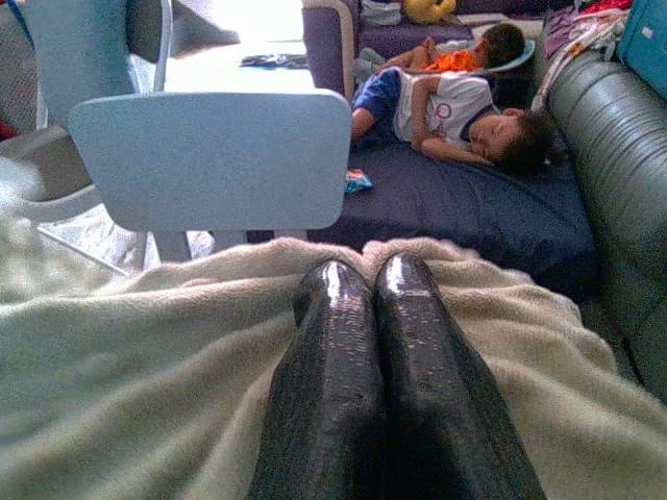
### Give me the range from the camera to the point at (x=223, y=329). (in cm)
10.7 centimetres.

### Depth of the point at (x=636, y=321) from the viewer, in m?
About 0.838 metres.

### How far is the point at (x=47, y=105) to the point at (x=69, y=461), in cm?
Close to 113.8 centimetres.

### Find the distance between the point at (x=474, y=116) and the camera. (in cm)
About 113.6 centimetres.

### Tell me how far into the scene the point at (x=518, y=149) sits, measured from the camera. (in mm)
Its depth is about 1033 millimetres.

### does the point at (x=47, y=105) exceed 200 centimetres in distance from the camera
no

